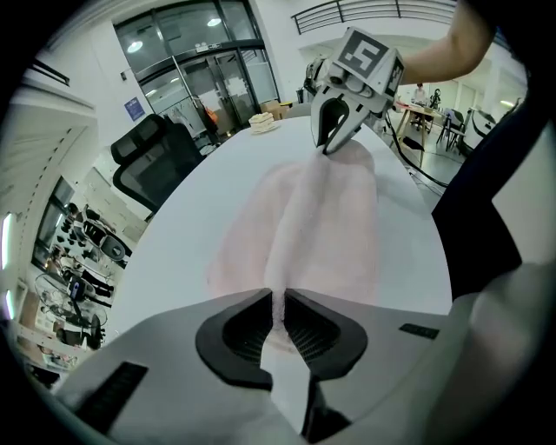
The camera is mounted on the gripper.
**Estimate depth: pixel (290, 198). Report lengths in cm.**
21.6

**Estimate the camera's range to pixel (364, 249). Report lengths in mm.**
140

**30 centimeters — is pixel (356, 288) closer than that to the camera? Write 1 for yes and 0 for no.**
1

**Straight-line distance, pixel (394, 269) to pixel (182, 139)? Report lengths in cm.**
101.9

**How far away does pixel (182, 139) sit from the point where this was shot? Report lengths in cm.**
60.2

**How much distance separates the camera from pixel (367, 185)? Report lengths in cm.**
18.3

